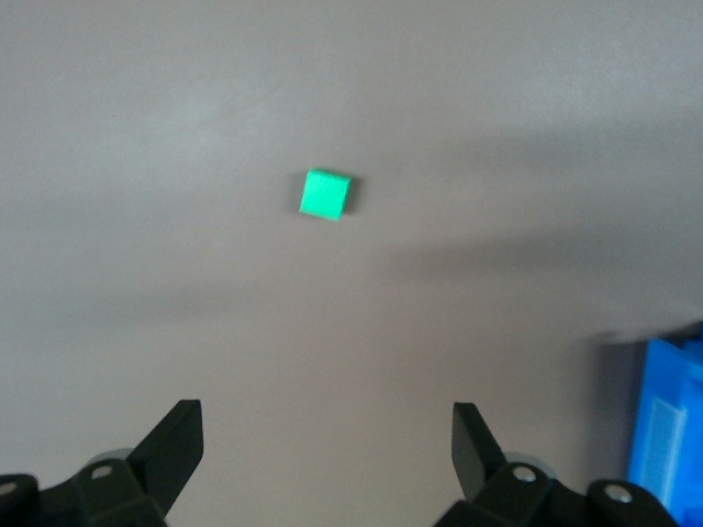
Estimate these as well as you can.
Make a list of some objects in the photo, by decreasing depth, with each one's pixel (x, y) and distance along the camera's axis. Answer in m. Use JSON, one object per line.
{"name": "green cube", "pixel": [325, 193], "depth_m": 0.371}
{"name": "blue plastic bin", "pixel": [667, 451], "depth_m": 0.356}

